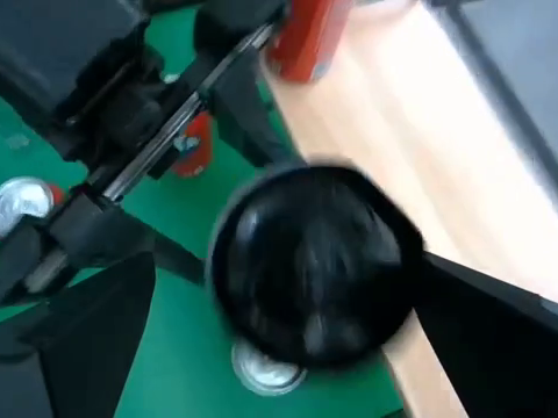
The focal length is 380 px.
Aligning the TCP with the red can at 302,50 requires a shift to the right.
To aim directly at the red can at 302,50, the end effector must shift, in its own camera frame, up.
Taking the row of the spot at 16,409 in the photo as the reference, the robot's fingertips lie above it.
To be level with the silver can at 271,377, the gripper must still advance 0.13 metres.
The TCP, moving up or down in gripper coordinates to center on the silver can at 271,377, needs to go 0.18 metres down.
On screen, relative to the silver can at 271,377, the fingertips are higher.
